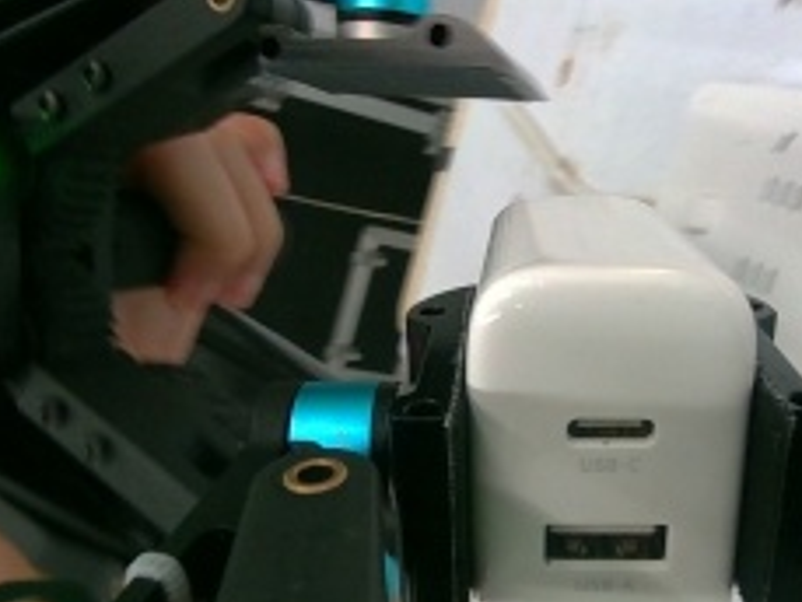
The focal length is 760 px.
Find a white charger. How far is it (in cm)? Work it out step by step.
Position in the image: (611, 365)
Endpoints: (474, 442), (740, 442)
Apparent size = 740 - 474 = 266 px
Real size ~ 2.9 cm
Distance = focal length * real size / apparent size = 760 * 2.9 / 266 = 8.3 cm
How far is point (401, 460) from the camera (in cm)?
7.7
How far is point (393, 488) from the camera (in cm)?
7.9
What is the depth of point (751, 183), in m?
0.233
